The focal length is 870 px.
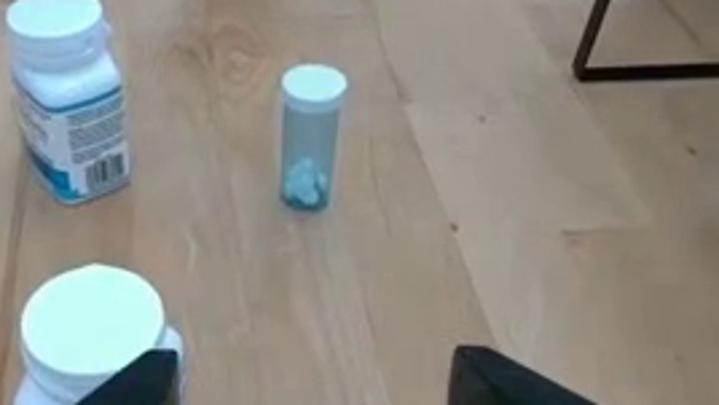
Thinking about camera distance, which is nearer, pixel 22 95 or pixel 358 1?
pixel 22 95

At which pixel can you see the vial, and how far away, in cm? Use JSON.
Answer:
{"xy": [309, 135], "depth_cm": 36.7}

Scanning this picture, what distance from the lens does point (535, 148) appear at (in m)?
0.442

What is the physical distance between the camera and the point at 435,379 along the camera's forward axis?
1.082 ft

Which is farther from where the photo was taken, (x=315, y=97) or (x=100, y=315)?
(x=315, y=97)

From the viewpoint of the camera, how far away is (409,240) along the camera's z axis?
1.259 ft

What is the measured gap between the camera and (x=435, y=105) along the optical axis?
461mm

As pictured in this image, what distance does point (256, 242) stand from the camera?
37.2 centimetres

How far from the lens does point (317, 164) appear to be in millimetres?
379

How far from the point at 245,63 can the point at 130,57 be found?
0.208 ft

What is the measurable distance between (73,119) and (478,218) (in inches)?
7.16

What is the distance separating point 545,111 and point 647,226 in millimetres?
88

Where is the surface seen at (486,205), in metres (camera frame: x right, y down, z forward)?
(0.056, 0.002, 0.407)

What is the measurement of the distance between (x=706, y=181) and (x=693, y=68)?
0.095m

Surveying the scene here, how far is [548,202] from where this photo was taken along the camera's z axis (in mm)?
412

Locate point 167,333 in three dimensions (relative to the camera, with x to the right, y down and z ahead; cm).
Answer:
(-5.7, 3.9, 25.3)

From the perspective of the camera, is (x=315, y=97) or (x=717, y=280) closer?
(x=315, y=97)

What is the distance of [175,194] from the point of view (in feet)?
1.279
